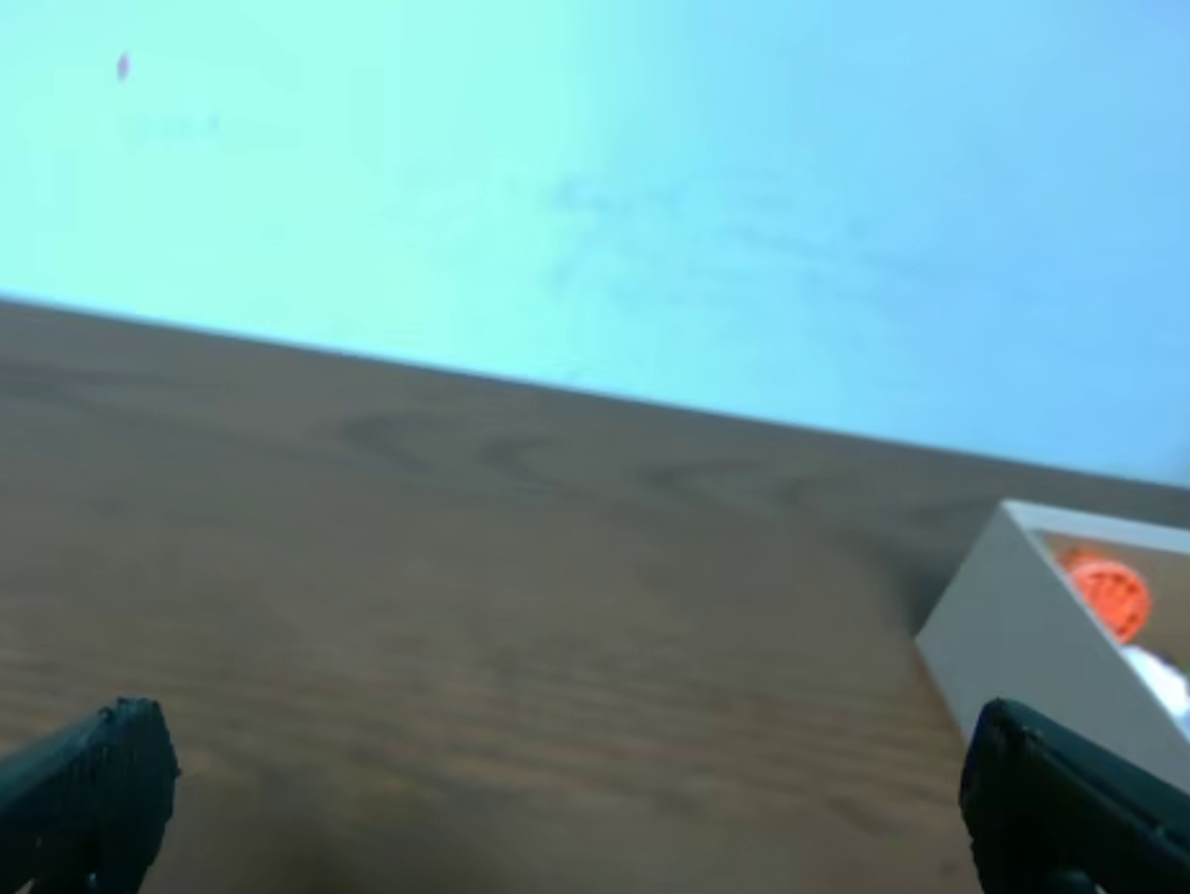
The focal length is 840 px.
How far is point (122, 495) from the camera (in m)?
0.432
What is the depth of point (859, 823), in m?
0.367
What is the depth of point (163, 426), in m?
0.487
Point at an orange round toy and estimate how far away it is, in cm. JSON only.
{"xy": [1111, 586], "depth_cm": 41.9}
